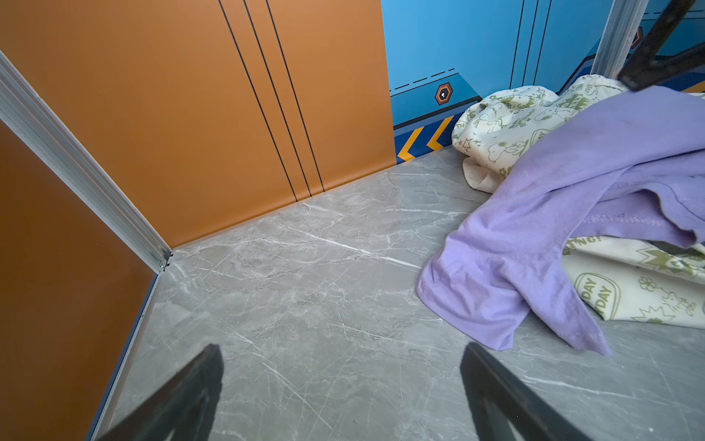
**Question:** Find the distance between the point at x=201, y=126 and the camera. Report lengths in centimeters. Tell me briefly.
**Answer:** Along the camera's viewing axis, the point at x=201, y=126 is 48.3 cm out.

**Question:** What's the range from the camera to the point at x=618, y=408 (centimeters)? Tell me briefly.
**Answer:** In this image, the depth of the point at x=618, y=408 is roughly 22.0 cm.

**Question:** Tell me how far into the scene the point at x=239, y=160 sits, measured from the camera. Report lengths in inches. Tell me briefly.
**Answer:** Relative to the camera, the point at x=239, y=160 sits at a depth of 21.1 in.

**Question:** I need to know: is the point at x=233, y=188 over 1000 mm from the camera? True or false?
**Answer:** False

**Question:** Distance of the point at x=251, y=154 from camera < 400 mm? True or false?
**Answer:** False

